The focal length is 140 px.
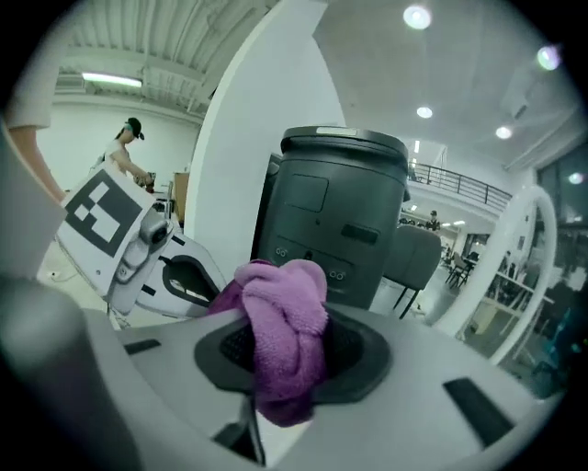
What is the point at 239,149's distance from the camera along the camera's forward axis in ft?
1.253

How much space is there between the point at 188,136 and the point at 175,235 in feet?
12.251

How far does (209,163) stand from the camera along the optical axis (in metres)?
0.332

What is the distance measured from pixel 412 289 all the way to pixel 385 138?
1010 mm

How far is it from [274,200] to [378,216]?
0.393 m

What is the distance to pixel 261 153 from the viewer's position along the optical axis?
0.451 m

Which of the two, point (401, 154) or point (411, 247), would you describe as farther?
point (411, 247)

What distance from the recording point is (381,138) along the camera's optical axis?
32.1cm

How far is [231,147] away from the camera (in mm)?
359

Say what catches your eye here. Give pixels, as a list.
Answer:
- cloth [284,332]

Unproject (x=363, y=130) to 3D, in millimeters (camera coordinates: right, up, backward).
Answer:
(203, 301, -331)

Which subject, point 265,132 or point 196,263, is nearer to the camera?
point 196,263

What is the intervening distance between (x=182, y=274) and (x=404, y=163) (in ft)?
1.954

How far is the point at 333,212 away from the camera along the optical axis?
0.447 m

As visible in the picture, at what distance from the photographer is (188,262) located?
0.131m

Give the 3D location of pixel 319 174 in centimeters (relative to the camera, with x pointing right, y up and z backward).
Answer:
(8.6, 20.0, -45.7)

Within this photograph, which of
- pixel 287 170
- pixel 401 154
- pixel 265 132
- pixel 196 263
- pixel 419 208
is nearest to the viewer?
pixel 196 263

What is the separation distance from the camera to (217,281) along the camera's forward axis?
0.482 feet
